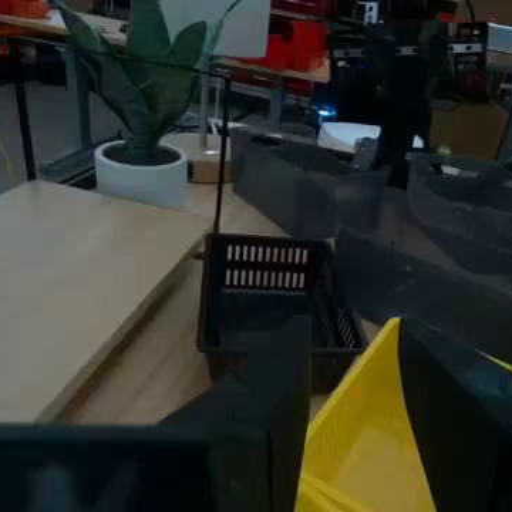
Q: For the part of the yellow basket @ x=361, y=477 to be deleted by the crop, which half of the frame should be trimmed off, left or right?
A: right
Q: To put the yellow basket @ x=361, y=477 dead centre, is aiming the camera a bit more to the right the correct fix?
A: yes
Q: If the image centre were the origin and the x-axis pointed right, would the grey basket @ x=406, y=276's x value be negative or positive?
A: positive
